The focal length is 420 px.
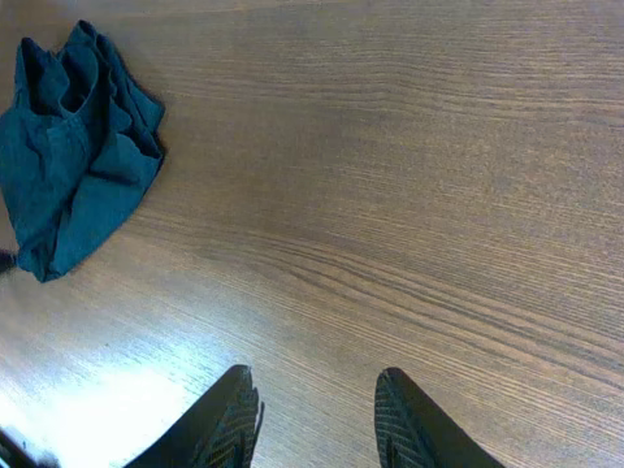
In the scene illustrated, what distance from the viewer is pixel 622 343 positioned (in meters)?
0.262

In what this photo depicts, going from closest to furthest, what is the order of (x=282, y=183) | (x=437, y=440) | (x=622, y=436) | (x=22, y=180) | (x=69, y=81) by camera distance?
(x=437, y=440)
(x=622, y=436)
(x=282, y=183)
(x=69, y=81)
(x=22, y=180)

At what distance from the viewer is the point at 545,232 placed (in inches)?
11.51

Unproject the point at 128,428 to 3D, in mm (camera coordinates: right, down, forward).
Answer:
(-199, 210, 454)

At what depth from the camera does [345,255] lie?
1.192ft

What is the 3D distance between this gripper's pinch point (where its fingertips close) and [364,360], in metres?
0.258

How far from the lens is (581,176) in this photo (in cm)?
28.7

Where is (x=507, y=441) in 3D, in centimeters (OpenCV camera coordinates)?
(13.2, 14.0, 28.3)

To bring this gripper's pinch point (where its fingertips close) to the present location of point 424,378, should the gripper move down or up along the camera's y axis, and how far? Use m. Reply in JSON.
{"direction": "down", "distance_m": 0.074}

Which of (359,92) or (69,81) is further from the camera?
(69,81)

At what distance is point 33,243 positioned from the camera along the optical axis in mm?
543

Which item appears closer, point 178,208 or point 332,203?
point 332,203

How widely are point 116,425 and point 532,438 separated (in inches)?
16.29

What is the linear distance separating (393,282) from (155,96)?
0.379 metres

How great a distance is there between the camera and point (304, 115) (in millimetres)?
407

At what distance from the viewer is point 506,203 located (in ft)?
1.009

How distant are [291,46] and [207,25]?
0.134 metres

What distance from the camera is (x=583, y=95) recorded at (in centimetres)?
29.4

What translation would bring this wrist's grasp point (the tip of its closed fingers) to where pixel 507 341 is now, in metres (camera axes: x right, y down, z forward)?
(0.136, 0.040, 0.198)

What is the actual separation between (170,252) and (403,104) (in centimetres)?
28.7

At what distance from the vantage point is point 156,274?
1.542 ft

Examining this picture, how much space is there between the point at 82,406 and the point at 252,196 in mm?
328

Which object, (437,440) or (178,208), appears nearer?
(437,440)

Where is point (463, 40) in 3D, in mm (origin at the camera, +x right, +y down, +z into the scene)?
(124, -158, 342)

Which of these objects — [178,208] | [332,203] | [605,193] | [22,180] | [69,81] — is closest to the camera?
[605,193]

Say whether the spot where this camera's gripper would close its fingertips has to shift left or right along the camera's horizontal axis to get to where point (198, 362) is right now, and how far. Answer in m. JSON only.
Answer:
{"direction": "left", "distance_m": 0.114}

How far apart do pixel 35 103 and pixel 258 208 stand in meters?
0.381
